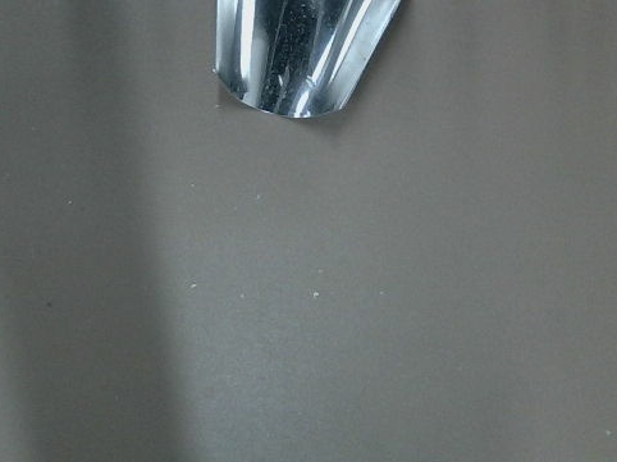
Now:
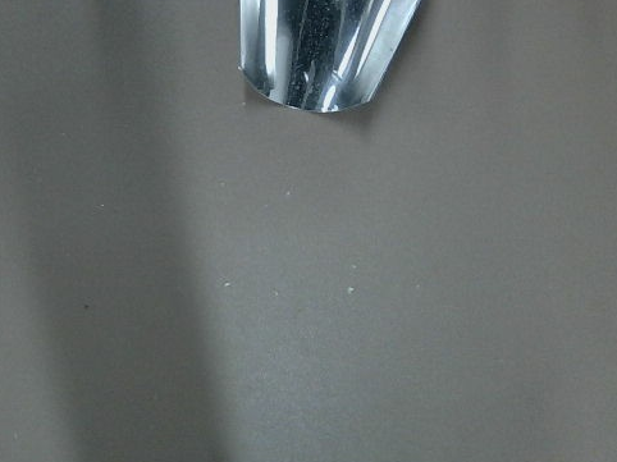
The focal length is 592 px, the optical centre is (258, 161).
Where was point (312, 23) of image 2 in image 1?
[288, 29]
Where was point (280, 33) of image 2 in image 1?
[256, 38]
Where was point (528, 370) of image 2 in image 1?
[485, 378]
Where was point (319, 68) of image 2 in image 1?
[293, 74]
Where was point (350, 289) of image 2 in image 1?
[315, 294]
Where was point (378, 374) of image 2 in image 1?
[340, 378]
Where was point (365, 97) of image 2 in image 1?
[337, 105]
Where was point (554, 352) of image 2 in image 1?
[512, 361]
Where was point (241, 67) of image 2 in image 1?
[215, 69]
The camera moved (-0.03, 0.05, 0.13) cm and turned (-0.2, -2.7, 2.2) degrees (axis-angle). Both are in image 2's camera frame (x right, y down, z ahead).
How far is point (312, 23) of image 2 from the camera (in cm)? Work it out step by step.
Match in image 1: (288, 29)
Lens distortion: small
With the camera's turn undone = (288, 29) rotated by (0.2, 2.7, -2.2) degrees = (311, 25)
Shift in y = 25 - 23 = 2 px, too small to triangulate
Depth ≈ 29.7 cm
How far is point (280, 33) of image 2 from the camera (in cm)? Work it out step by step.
Match in image 1: (256, 38)
Lens distortion: small
With the camera's turn undone = (256, 38) rotated by (0.2, 2.7, -2.2) degrees = (279, 35)
Shift in y = 35 - 33 = 2 px, too small to triangulate
Depth ≈ 29.9 cm
